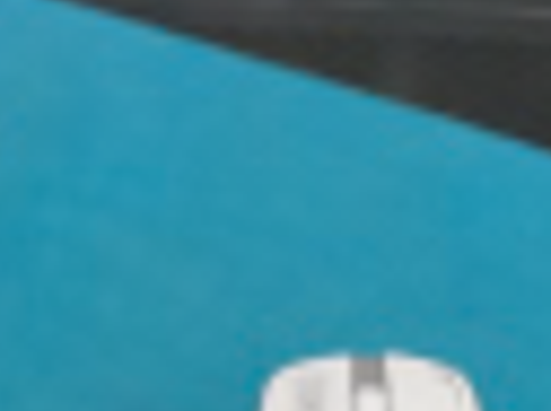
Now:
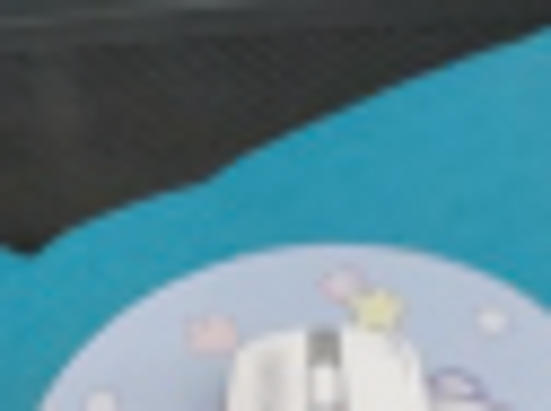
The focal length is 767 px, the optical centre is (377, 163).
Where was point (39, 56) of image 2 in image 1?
[435, 39]
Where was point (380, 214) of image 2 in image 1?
out of view
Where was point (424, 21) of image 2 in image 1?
out of view
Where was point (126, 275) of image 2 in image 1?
out of view
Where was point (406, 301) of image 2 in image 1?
out of view
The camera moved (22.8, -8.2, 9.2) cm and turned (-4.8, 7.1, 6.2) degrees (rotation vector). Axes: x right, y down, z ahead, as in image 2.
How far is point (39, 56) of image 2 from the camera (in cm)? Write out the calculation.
In image 1: (435, 39)
Lens distortion: too large to triangulate
Estimated depth ≈ 58.0 cm
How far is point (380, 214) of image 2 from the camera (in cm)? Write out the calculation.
In image 1: out of view, so can't triangulate
Estimated depth ≈ 32.0 cm
